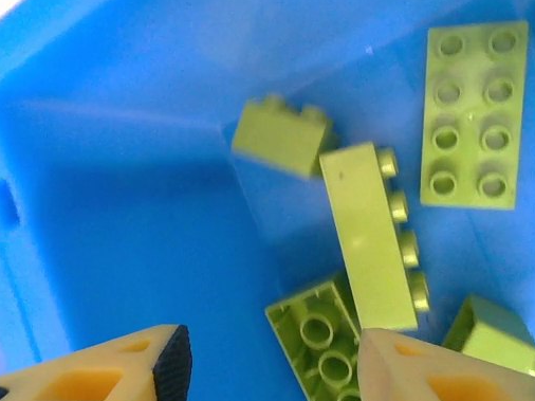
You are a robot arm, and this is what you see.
### A tight bounding box around the light green brick seen at 281,138 must grow to also include the green lego seen at 476,65. Which side edge has to be pushed outward, the right or left one? Answer in JSON.
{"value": "right"}

### Keeping the light green brick seen at 281,138 visible while masking the green lego seen at 476,65, from which side of the image should a card slide in: left or right? Answer in JSON.
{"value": "right"}

